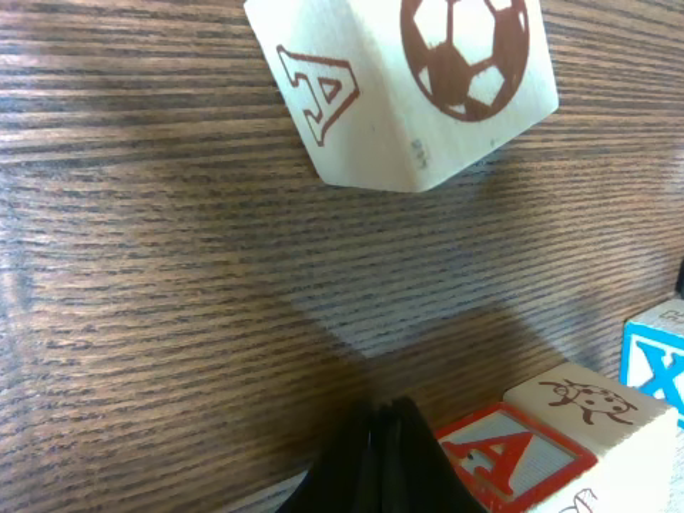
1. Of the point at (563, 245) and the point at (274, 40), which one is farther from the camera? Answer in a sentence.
Of the point at (274, 40) and the point at (563, 245), the camera is farther from the point at (563, 245).
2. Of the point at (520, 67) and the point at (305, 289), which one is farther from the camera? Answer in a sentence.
Of the point at (305, 289) and the point at (520, 67), the camera is farther from the point at (305, 289).
